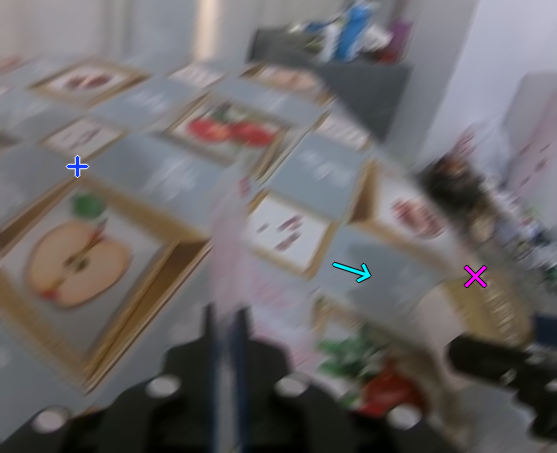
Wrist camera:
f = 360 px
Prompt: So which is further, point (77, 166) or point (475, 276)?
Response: point (77, 166)

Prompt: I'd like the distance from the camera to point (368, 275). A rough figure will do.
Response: about 25 cm

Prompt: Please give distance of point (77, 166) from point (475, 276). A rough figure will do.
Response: about 30 cm

